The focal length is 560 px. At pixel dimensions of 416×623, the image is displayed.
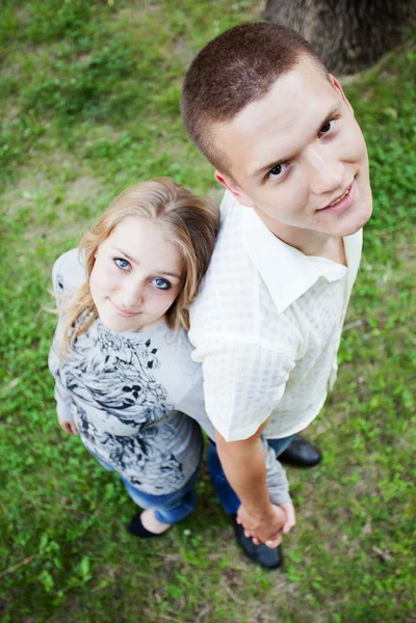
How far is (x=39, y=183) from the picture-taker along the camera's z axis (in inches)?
193

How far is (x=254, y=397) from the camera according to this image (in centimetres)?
179

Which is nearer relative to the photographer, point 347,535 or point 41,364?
point 347,535

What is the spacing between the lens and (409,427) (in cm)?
368

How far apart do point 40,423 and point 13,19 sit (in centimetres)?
425

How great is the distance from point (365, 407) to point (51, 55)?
4.45m

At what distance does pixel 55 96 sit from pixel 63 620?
14.2ft

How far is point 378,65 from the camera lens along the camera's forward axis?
4.93 metres

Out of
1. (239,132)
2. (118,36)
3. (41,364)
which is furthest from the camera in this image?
(118,36)

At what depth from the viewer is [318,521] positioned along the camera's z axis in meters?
3.51

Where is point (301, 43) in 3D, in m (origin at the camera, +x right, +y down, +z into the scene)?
(0.30, -0.85, 1.78)

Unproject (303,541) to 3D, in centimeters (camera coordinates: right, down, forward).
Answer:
(58, 141, 345)

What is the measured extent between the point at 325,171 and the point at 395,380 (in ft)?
8.30

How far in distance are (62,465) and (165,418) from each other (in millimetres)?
1675

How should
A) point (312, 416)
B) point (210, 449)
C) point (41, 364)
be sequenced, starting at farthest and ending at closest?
point (41, 364) > point (210, 449) > point (312, 416)

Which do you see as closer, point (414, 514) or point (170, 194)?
point (170, 194)

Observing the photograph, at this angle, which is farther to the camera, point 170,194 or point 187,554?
point 187,554

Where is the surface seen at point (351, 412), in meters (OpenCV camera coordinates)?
(0.96, 0.68, 3.77)

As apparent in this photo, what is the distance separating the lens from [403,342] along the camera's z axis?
3953mm

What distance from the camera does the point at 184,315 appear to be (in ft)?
7.14

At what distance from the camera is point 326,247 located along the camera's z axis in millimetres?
2084

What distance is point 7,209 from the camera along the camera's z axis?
4.80m

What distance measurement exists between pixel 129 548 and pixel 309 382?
1.94m
